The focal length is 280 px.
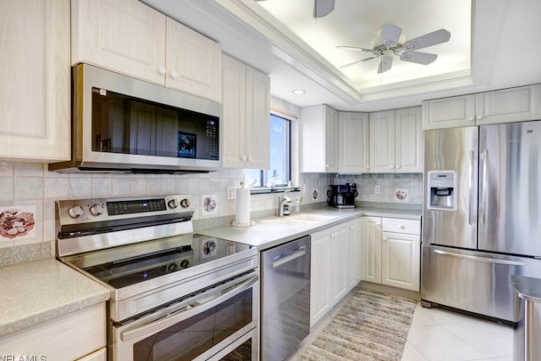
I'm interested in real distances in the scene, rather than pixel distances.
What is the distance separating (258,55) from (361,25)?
85 cm

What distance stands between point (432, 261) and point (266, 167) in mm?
2017

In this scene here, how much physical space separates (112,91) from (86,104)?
0.43ft

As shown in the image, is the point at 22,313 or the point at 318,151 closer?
the point at 22,313

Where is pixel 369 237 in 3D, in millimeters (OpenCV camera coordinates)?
(1157, 672, 3238)

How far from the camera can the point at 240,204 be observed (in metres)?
2.20

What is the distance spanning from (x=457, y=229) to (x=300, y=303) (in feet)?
5.86

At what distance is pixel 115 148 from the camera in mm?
1230

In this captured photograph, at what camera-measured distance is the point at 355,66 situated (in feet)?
9.23

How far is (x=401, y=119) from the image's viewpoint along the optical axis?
3.41 metres

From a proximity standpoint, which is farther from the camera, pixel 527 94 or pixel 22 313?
pixel 527 94

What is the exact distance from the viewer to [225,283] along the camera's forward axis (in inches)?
54.5

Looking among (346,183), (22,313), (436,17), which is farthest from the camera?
(346,183)

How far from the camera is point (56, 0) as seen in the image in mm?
1120

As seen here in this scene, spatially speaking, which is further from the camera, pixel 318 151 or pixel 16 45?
pixel 318 151

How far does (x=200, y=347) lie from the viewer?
1.26m

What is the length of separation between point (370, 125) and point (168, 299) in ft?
10.7

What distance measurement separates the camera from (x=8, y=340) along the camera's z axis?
787 mm

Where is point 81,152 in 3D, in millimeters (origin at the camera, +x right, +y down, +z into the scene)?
(-780, -115, 1131)

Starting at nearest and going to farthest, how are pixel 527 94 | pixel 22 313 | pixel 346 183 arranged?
pixel 22 313 < pixel 527 94 < pixel 346 183

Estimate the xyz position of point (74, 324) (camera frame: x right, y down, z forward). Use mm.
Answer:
(-649, 477, 907)

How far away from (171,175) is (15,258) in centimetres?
87

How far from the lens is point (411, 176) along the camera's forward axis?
3578mm
